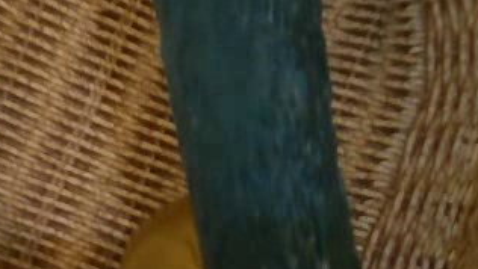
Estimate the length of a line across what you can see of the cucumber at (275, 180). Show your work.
Real size ≈ 2.7 cm
Endpoints: (193, 194), (340, 170)
Size in pixels = √((340 - 193)² + (194 - 170)²) = 149 px
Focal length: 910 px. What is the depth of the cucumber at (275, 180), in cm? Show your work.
Distance = focal length · real size / size in pixels = 910 · 2.7 / 149 = 16.5 cm
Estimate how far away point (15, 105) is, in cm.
35.4
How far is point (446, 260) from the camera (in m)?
0.298
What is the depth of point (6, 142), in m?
0.352
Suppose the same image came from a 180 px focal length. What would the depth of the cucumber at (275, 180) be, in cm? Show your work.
Distance = focal length · real size / size in pixels = 180 · 2.7 / 149 = 3.3 cm
